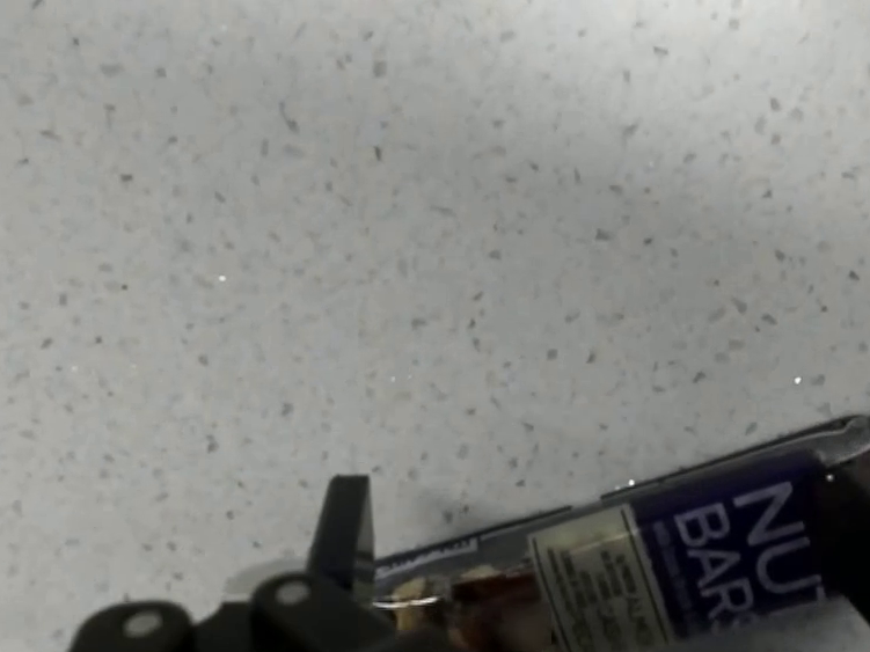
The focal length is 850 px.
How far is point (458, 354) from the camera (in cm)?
18.9
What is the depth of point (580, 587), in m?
0.180
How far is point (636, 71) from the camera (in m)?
0.172
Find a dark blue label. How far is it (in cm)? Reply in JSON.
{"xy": [723, 525], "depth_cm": 17.5}
